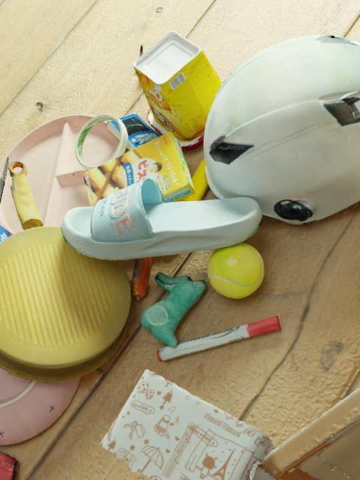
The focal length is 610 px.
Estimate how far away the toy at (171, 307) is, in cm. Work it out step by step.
Edge pixels: (188, 275), (165, 344)
True size across the view ≈ 8.7 cm
Size in the image = √((188 − 165)² + (344 − 275)²) = 73 px
Distance from the camera = focal length × true size ÷ size in the image = 610 × 8.7 ÷ 73 = 72.7 cm
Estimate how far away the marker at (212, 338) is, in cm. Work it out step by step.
Edge pixels: (157, 356), (279, 322)
True size across the view ≈ 14.4 cm
Size in the image = √((279 − 157)² + (356 − 322)²) = 127 px
Distance from the camera = focal length × true size ÷ size in the image = 610 × 14.4 ÷ 127 = 69.2 cm
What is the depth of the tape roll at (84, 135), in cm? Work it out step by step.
Edge pixels: (95, 116), (95, 168)
True size across the view ≈ 7.5 cm
Size in the image = 168 − 116 = 52 px
Distance from the camera = focal length × true size ÷ size in the image = 610 × 7.5 ÷ 52 = 88.0 cm
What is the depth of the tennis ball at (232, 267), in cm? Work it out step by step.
Edge pixels: (206, 271), (264, 271)
True size across the view ≈ 6.7 cm
Size in the image = 264 − 206 = 58 px
Distance from the camera = focal length × true size ÷ size in the image = 610 × 6.7 ÷ 58 = 70.5 cm
